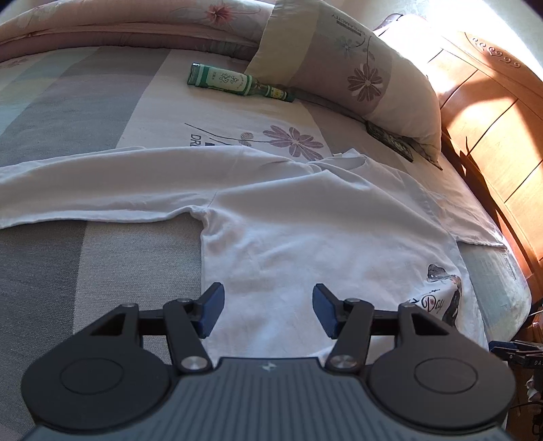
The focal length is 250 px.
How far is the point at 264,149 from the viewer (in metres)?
0.38

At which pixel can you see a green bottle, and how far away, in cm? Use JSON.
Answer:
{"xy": [237, 81], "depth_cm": 46.0}

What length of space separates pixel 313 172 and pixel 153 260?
23.2 cm

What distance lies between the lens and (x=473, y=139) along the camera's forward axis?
74.4 centimetres

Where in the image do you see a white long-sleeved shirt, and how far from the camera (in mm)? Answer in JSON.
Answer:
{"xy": [305, 231], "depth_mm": 286}

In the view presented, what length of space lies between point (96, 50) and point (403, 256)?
907mm

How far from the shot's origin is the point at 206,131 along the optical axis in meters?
0.35

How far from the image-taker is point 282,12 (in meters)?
0.47

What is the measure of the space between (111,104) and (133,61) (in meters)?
0.26

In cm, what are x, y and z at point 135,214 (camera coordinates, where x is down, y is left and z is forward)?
(-1.4, 12.9, 22.1)

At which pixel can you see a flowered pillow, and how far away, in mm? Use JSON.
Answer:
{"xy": [356, 68], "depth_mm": 518}

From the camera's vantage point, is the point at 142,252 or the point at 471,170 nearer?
the point at 142,252

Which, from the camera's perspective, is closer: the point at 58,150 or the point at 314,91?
the point at 58,150

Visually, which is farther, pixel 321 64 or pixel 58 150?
pixel 321 64

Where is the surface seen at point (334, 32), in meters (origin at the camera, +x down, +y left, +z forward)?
(-0.495, -0.165, 0.479)

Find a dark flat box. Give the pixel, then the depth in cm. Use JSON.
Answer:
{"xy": [390, 141], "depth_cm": 60.8}

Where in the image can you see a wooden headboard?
(492, 136)

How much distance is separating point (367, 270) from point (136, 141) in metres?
0.33

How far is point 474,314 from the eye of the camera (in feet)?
0.99

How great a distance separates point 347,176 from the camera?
354 millimetres

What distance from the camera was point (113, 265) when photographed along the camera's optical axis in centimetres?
18.5

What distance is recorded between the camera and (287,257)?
25.3 centimetres
